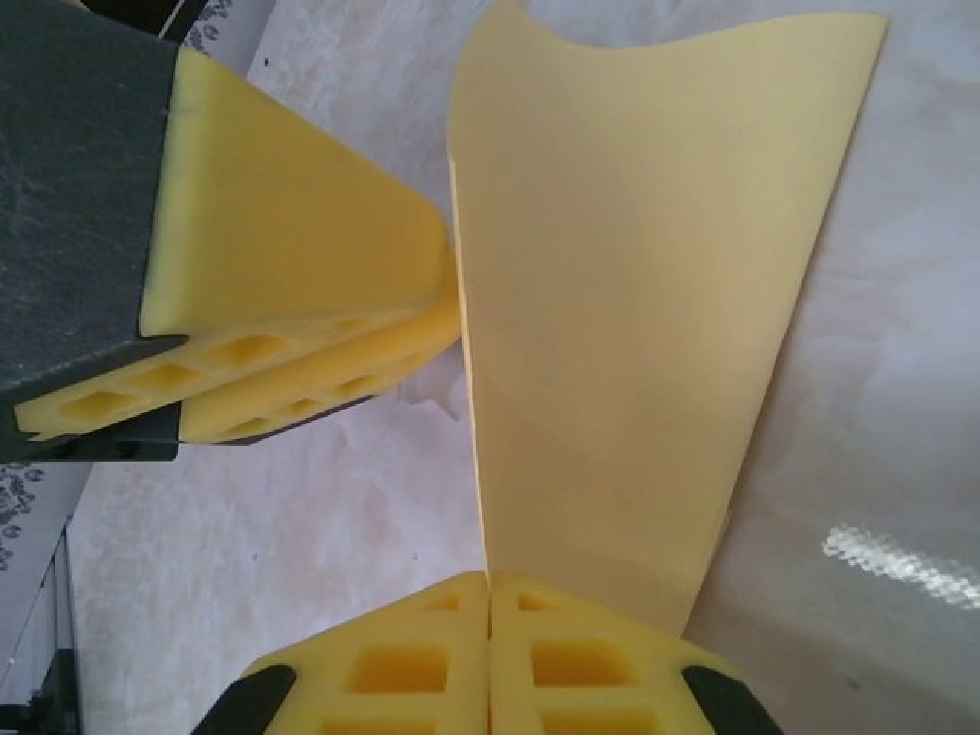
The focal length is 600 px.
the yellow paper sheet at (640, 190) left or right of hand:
Right
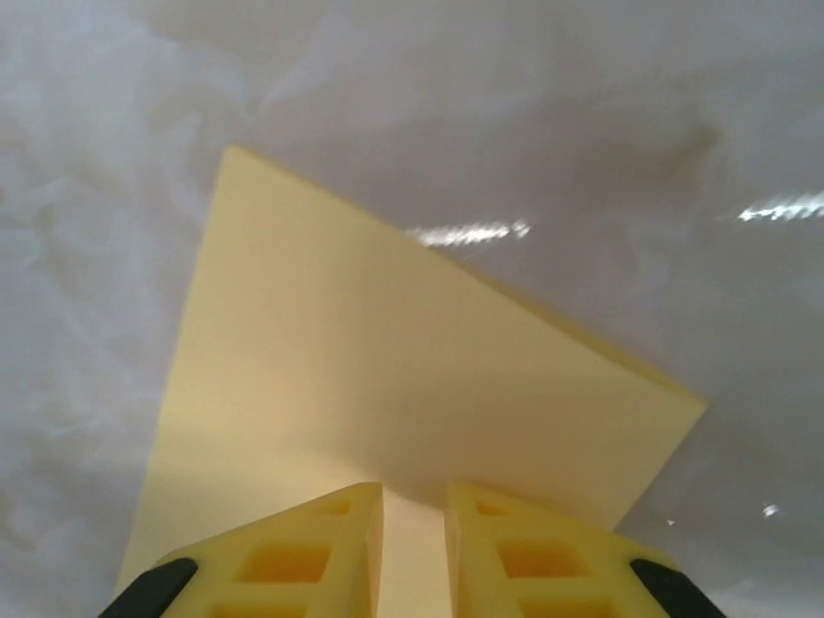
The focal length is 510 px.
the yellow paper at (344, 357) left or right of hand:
Left
